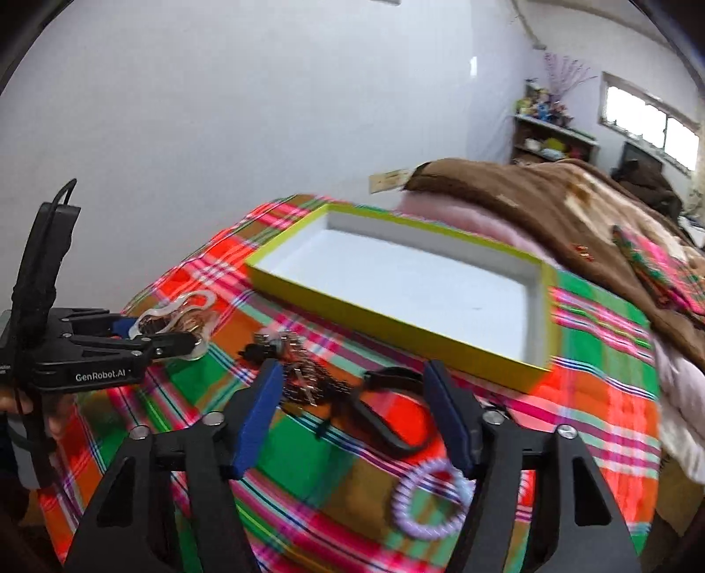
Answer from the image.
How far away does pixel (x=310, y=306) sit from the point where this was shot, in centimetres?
about 23.4 centimetres
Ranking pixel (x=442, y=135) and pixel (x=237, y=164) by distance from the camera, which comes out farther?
pixel (x=442, y=135)
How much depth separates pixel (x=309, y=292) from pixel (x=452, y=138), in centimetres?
about 107.5 centimetres
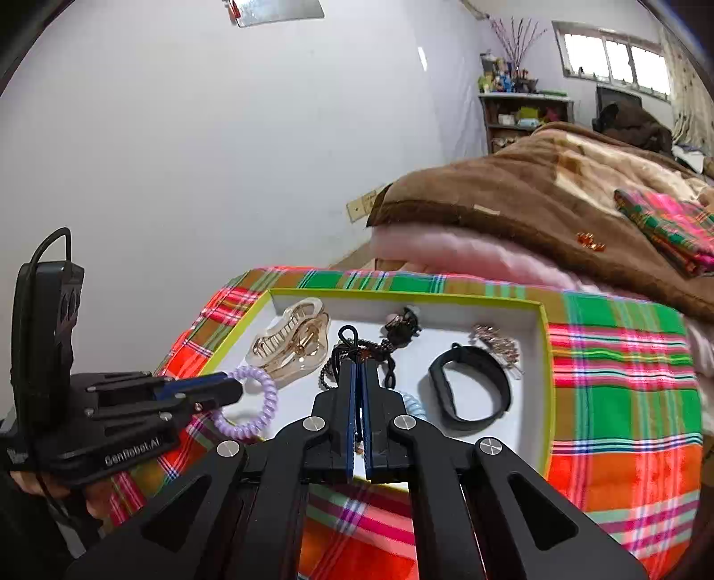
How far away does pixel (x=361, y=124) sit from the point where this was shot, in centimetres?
about 102.1 centimetres
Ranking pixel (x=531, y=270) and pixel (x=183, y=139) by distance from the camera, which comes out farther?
pixel (x=183, y=139)
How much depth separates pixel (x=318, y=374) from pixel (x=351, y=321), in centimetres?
about 4.2 centimetres
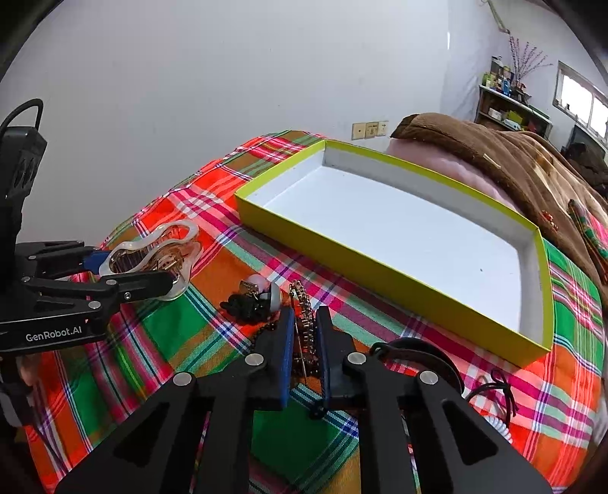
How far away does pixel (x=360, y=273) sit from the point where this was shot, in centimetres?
about 15.3 centimetres
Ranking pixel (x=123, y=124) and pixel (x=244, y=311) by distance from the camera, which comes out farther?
pixel (x=123, y=124)
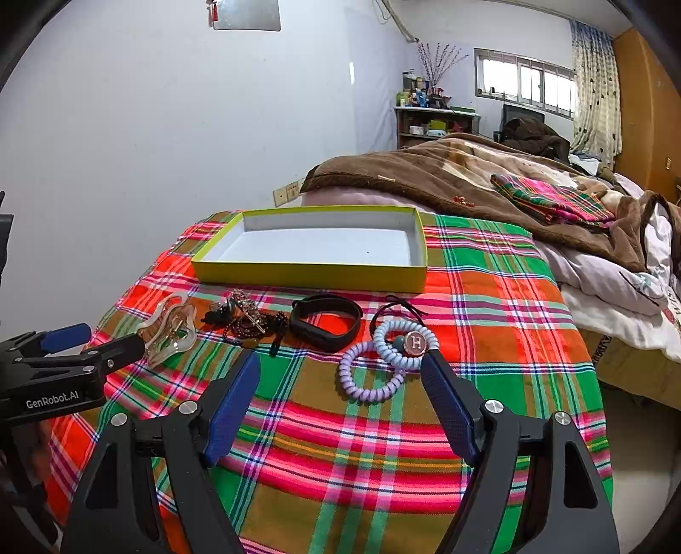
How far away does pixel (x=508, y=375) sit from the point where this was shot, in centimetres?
about 17.1 centimetres
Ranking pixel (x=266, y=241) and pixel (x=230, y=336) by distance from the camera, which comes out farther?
pixel (x=266, y=241)
